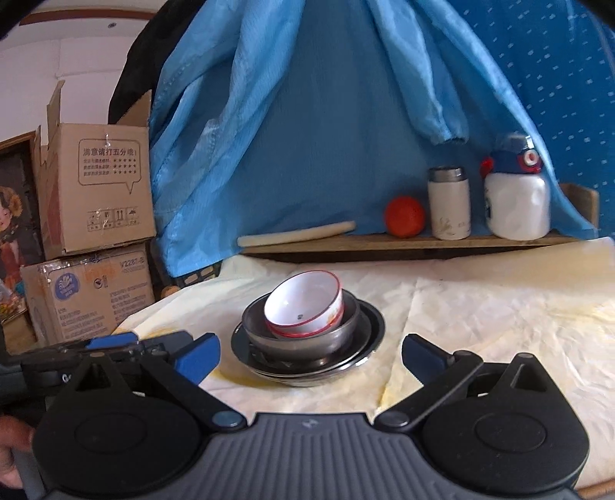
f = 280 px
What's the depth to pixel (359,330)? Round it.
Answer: Roughly 0.30 metres.
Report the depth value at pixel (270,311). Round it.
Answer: The camera is 0.30 metres from pixel (270,311).
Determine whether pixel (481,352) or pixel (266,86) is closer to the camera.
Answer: Pixel (481,352).
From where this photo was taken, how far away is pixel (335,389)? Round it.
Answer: 0.25 metres, roughly.
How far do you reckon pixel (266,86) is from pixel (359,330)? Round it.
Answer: About 0.39 metres.
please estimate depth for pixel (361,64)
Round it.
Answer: 0.39 metres, roughly.
